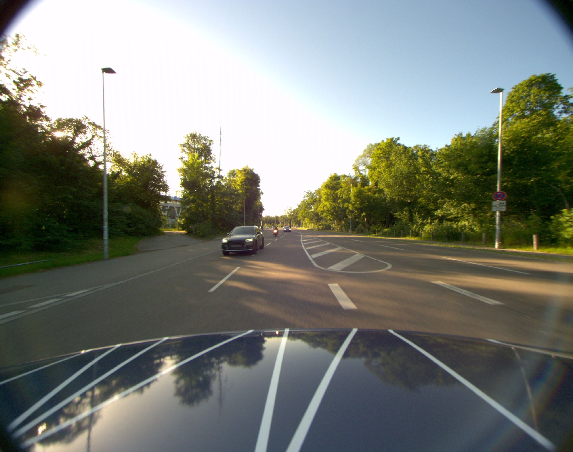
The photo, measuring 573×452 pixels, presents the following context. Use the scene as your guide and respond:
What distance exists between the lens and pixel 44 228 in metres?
11.4

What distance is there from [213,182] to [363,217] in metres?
32.4

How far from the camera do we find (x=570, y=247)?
1081cm

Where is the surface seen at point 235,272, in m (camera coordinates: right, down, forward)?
(-1.95, 1.64, 7.50)

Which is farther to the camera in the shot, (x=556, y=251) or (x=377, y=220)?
(x=377, y=220)

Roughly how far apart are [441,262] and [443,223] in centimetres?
1860

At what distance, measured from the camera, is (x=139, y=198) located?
2825 centimetres

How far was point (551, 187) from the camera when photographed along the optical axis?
46.6ft

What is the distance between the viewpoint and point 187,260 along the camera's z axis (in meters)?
10.5

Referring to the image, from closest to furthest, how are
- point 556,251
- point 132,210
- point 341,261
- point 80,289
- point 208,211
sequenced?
point 80,289, point 341,261, point 556,251, point 132,210, point 208,211

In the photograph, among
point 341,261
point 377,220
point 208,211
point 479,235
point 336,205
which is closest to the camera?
point 341,261

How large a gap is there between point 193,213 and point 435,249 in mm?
29569

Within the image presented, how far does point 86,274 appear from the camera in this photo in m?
7.98

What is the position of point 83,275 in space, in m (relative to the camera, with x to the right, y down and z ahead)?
(-7.90, 1.84, 7.79)

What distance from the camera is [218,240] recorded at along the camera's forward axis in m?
25.1

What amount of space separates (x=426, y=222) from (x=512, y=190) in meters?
6.80

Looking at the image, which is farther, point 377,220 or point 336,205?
point 336,205

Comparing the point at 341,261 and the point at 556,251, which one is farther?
the point at 556,251

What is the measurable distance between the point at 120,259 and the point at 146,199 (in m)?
17.6

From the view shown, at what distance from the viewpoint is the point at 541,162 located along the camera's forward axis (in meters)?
14.4

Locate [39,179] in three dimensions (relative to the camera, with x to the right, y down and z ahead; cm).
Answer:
(-1399, -274, 1134)

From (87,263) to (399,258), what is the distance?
603 inches

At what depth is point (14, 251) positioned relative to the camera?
11.3 meters
